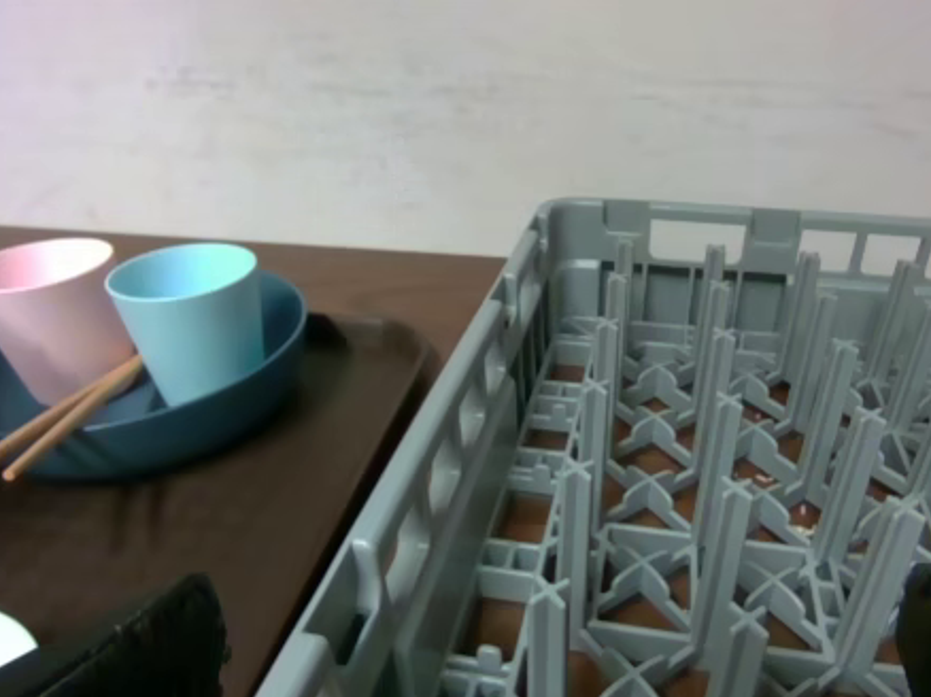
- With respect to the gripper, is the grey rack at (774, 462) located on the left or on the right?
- Right
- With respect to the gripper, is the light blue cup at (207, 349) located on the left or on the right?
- Left
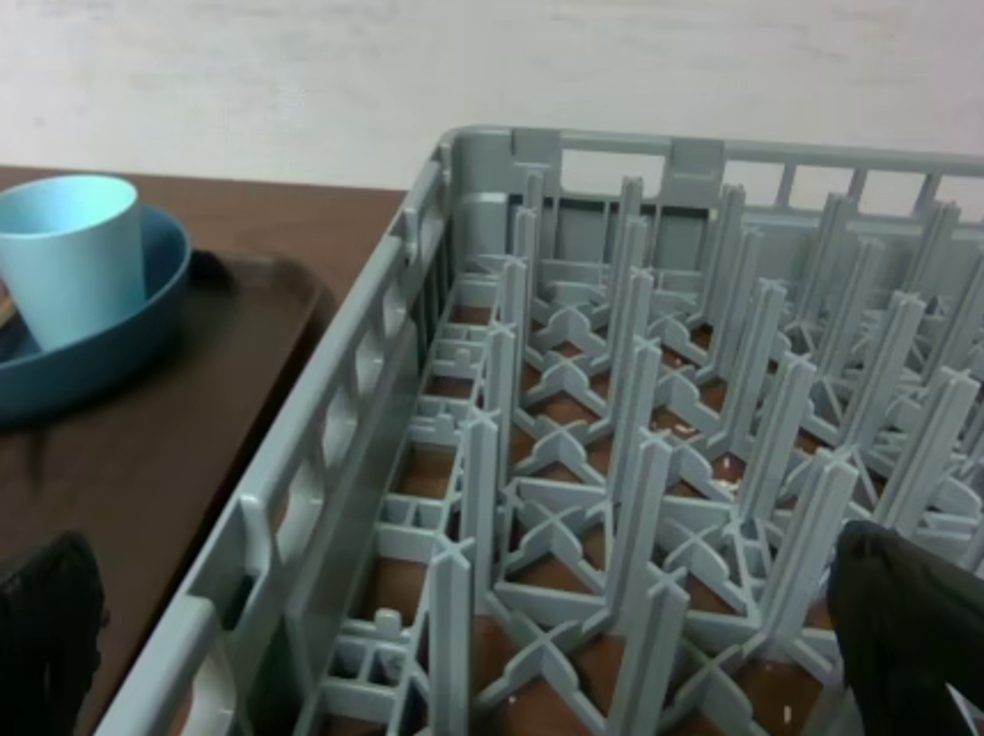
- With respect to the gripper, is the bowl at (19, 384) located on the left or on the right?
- Left
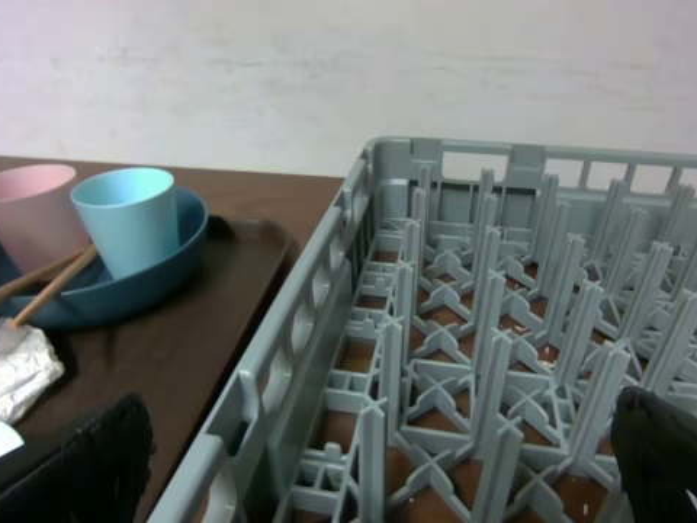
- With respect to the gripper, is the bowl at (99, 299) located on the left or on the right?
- Left
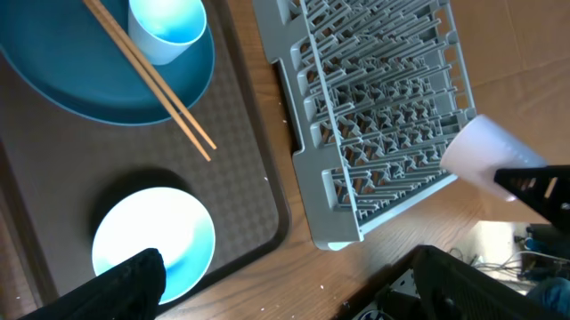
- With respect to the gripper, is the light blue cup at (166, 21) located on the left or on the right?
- Left
